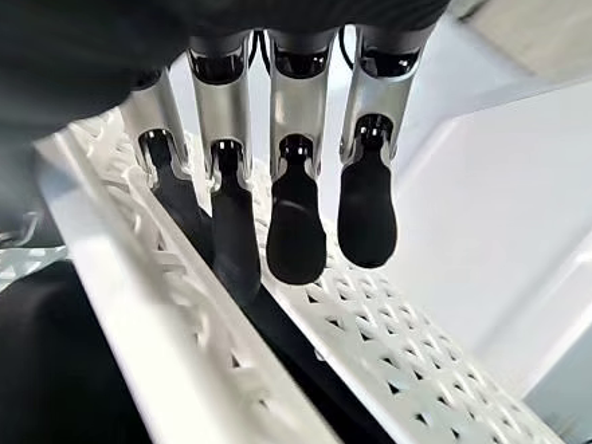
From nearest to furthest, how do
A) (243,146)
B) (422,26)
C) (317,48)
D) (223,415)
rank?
1. (223,415)
2. (422,26)
3. (317,48)
4. (243,146)

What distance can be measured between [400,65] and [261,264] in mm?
72

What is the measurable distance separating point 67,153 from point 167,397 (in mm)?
74

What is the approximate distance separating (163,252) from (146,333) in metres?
0.024

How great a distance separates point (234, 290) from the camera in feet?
0.394

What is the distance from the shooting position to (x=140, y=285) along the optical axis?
0.083 m

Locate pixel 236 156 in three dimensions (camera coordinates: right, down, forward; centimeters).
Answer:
(-2.0, -2.2, 13.8)

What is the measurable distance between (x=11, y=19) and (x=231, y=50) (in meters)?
0.070

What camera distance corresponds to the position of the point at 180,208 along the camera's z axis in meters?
0.129

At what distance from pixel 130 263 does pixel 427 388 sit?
96 mm

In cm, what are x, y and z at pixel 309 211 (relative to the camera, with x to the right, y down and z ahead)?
(0.4, -0.3, 13.0)

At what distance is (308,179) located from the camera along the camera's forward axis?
13.9 centimetres

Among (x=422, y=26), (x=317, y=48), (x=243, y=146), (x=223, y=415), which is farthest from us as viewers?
(x=243, y=146)

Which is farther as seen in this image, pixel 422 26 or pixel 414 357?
pixel 414 357

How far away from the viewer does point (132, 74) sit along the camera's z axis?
6.8 centimetres

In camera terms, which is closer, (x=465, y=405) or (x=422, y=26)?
(x=422, y=26)

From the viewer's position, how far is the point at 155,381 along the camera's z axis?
71 millimetres

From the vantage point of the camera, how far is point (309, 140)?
139 millimetres

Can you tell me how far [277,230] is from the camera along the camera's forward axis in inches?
4.98

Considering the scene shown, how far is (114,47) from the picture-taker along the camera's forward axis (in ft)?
0.198

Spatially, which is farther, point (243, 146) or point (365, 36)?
point (243, 146)

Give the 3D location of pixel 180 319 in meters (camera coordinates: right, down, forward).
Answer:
(-0.022, 0.019, 0.079)

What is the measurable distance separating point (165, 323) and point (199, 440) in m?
0.022
